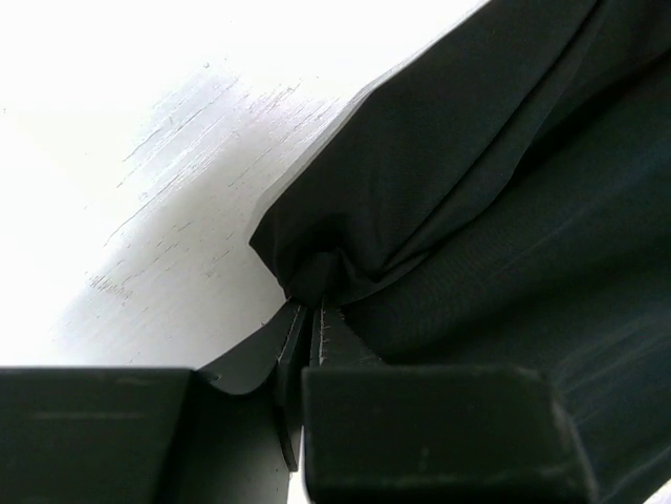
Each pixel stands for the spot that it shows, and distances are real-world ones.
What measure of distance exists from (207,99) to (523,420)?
112mm

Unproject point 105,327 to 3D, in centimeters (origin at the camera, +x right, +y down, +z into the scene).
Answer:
(-7.5, 2.4, 13.7)

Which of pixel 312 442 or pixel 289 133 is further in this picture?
pixel 289 133

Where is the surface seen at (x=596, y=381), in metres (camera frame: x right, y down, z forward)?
(0.139, 0.065, 0.211)

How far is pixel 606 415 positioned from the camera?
22.4 cm

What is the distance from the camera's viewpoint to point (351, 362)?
83mm

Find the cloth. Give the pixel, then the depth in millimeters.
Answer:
[419, 200], 145 millimeters

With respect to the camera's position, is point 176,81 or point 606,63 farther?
point 606,63

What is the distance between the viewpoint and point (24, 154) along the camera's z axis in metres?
0.108

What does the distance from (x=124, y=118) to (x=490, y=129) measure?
0.115 metres

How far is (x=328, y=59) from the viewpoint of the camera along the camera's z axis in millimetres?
119

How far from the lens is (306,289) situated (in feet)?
0.467

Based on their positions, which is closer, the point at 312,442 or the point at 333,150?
the point at 312,442

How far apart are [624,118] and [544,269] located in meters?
0.063

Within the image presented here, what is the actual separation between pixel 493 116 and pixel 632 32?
5.4 cm

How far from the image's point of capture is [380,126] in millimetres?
133

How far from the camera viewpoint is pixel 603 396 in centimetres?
21.8

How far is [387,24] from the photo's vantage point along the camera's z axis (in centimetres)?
11.9
